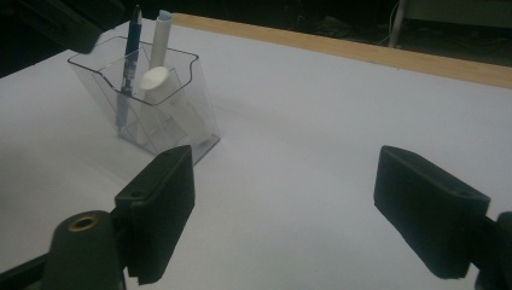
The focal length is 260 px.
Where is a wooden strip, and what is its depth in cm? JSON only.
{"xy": [492, 75], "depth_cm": 36.7}
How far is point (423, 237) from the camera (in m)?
0.07
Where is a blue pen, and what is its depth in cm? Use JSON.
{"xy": [135, 22], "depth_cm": 25.6}
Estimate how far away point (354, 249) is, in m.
0.20
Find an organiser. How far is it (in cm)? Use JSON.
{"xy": [162, 117], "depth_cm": 22.3}
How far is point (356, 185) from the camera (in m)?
0.24
